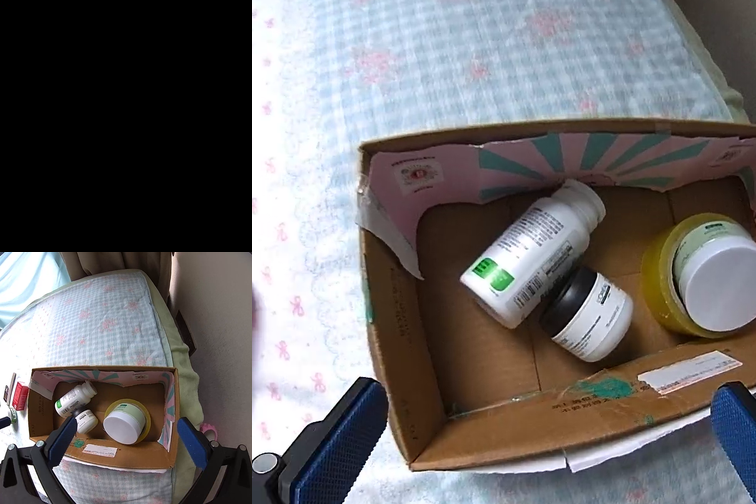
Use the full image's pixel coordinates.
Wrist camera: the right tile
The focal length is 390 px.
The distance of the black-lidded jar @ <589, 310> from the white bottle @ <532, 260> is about 4.7 cm.
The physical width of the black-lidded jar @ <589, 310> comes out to 5.4 cm.
